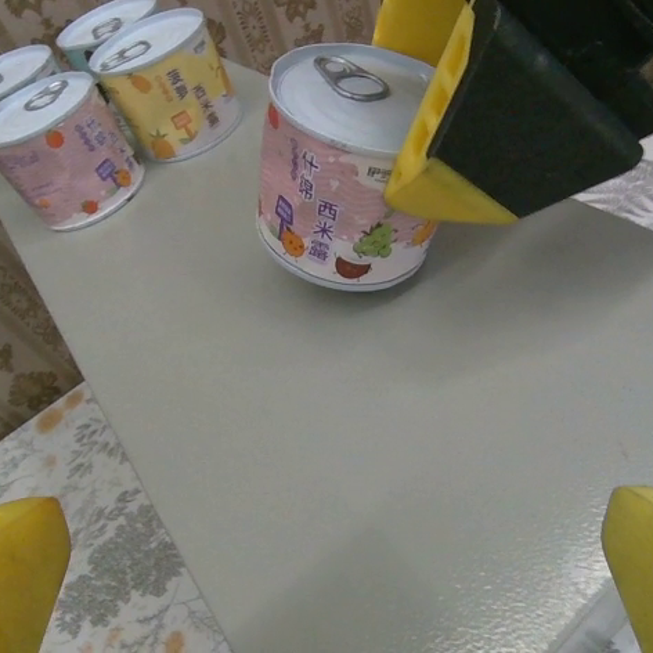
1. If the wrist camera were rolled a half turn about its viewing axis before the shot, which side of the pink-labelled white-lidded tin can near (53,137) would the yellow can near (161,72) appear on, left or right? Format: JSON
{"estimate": "left"}
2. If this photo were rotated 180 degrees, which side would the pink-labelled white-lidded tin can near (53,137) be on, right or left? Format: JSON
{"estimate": "right"}
